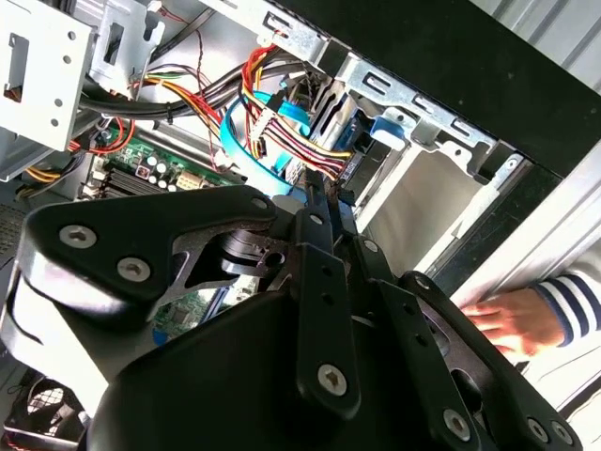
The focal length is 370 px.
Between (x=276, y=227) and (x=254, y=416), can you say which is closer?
(x=254, y=416)

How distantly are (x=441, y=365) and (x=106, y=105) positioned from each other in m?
0.24

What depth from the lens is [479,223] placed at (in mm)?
191

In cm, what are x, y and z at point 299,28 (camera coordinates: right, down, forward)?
(0.0, -7.7, 14.5)

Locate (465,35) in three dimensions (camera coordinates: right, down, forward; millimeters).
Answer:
(65, -74, 144)

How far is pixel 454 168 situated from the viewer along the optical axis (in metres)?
0.25

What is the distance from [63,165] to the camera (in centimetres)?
33.0

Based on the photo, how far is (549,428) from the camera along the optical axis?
0.08 m

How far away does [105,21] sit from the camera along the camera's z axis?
9.29 inches

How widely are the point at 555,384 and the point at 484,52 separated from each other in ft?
1.95

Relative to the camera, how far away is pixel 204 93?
26.3 centimetres

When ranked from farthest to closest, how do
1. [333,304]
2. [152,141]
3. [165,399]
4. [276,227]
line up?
[152,141], [276,227], [333,304], [165,399]

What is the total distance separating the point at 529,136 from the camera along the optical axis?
0.17 meters

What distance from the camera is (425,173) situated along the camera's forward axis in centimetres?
28.7

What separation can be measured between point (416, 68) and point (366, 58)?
2.1cm

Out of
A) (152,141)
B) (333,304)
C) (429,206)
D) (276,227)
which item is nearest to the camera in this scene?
(333,304)

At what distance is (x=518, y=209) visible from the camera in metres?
0.18

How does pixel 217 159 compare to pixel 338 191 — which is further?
pixel 217 159

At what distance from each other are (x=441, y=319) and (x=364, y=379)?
45 millimetres

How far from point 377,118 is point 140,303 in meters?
0.14

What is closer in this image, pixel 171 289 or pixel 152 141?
pixel 171 289

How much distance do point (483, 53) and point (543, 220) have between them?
1.042 feet

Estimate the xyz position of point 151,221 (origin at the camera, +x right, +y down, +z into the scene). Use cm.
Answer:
(-3.3, 0.0, 8.2)
